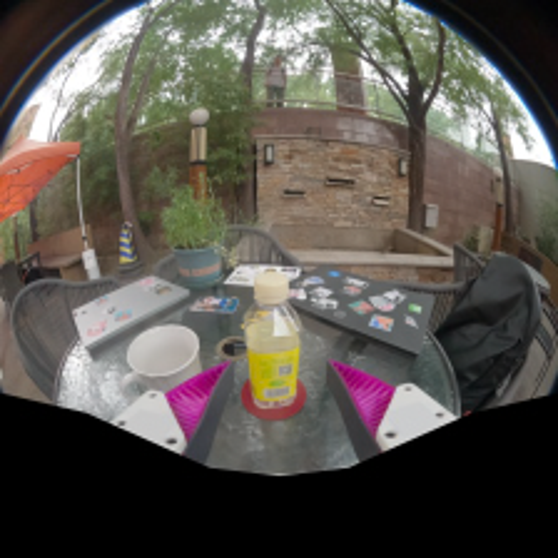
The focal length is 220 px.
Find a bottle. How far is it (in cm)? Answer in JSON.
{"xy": [272, 349], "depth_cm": 20.5}
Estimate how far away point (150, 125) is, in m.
2.094
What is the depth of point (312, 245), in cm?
336.9
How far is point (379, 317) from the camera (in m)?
0.401
